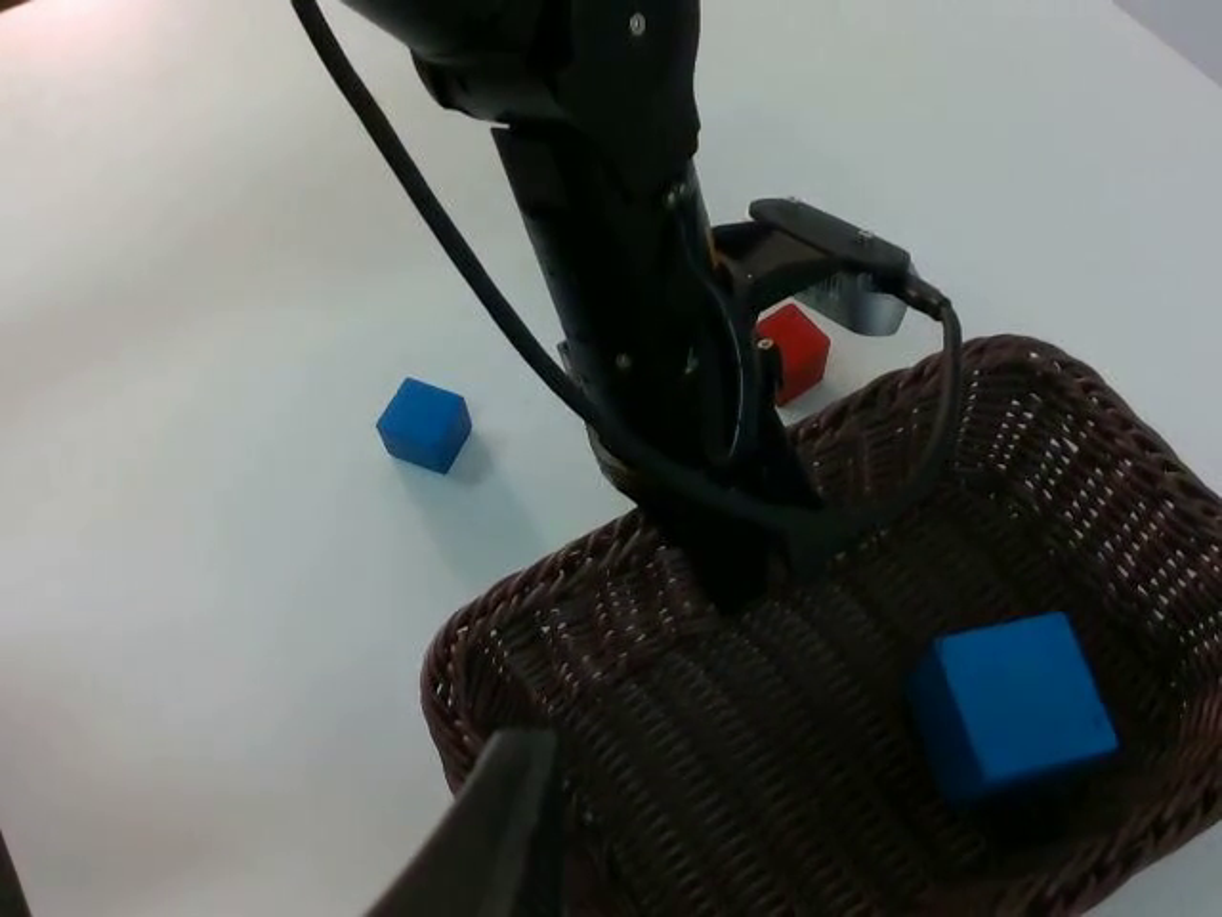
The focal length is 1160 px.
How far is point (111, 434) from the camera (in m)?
0.542
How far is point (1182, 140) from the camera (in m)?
0.622
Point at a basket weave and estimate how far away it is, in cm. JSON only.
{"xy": [749, 778], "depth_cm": 45.0}
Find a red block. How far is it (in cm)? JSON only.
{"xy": [804, 344], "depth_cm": 52.4}
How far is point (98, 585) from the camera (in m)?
0.505
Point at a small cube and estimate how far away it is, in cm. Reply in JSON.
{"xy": [1012, 715], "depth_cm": 40.3}
